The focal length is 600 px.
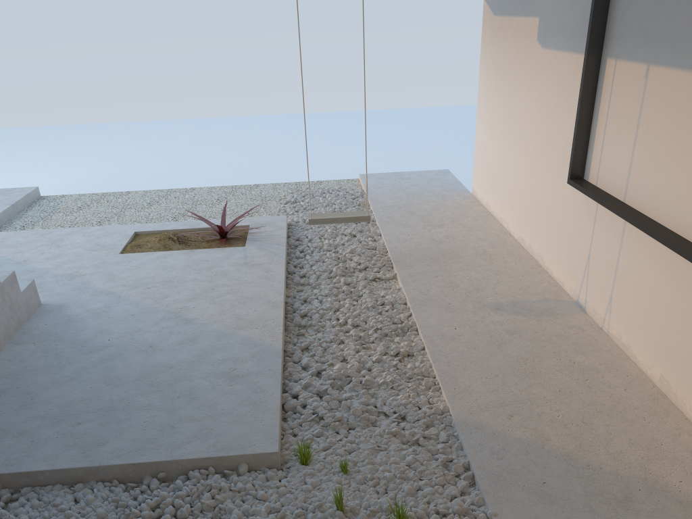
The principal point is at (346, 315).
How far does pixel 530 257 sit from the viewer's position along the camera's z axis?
15.1 feet

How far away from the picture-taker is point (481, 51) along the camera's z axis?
5.56 meters

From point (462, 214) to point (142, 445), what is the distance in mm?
3869

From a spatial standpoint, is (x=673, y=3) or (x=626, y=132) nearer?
(x=673, y=3)

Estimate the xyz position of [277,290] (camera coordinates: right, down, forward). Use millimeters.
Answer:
(-471, -176, 4098)

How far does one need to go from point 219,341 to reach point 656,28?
2752mm

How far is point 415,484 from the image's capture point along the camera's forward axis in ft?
8.21

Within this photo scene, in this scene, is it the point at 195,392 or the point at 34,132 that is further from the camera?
the point at 34,132

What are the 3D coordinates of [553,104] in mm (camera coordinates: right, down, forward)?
(1410, -1440, 4062)

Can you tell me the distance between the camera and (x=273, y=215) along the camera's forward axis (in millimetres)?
5966

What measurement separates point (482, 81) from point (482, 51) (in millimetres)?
265

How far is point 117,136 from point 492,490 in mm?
13674

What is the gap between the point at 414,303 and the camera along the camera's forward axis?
3971 mm

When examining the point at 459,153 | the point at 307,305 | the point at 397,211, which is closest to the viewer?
the point at 307,305

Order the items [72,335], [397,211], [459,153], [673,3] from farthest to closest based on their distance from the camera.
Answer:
[459,153] > [397,211] > [72,335] > [673,3]

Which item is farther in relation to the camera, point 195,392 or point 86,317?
point 86,317

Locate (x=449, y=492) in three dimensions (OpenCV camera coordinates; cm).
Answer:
(42, 73, 246)

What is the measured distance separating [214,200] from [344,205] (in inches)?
58.9

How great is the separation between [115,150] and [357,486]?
11.7 meters

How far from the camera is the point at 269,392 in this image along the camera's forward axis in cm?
301

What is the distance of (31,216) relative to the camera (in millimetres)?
6215

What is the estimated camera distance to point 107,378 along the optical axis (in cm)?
318

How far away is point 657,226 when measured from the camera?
2.85 meters
